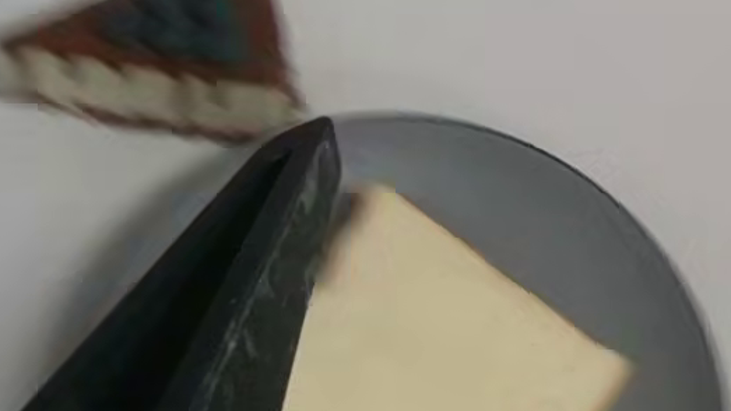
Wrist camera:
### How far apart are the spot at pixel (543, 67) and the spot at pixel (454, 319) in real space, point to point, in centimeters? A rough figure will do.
approx. 14 cm

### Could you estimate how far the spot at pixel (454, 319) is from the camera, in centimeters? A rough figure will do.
approx. 32 cm

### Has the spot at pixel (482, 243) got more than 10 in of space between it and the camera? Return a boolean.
true

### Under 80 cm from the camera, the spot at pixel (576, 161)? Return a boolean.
true

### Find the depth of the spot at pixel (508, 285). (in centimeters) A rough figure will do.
approx. 33 cm

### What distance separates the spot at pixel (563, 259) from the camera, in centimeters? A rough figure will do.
approx. 36 cm

